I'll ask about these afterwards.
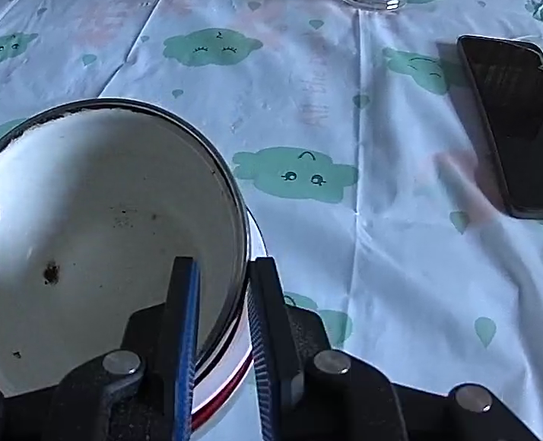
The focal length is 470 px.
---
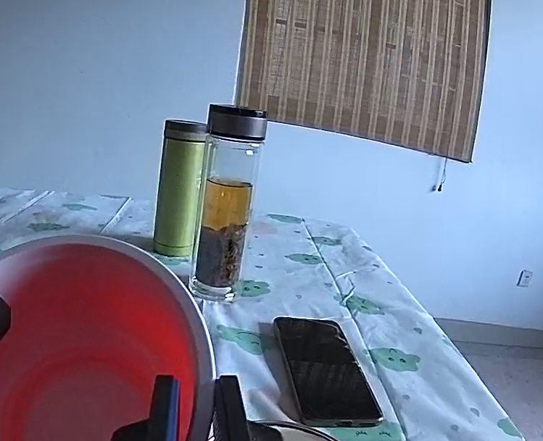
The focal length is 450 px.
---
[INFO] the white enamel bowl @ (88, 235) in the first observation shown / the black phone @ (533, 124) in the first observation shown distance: 26 cm
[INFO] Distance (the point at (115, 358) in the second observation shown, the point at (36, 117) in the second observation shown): 196 cm
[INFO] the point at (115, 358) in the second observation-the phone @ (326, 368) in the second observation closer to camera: the point at (115, 358) in the second observation
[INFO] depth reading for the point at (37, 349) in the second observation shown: 15 cm
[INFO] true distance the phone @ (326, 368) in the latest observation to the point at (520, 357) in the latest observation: 238 cm
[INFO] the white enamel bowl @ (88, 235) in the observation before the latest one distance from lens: 17 cm
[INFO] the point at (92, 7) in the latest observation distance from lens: 167 cm
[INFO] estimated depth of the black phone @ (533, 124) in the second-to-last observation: 26 cm
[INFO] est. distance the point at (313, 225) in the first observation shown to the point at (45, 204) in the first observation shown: 13 cm
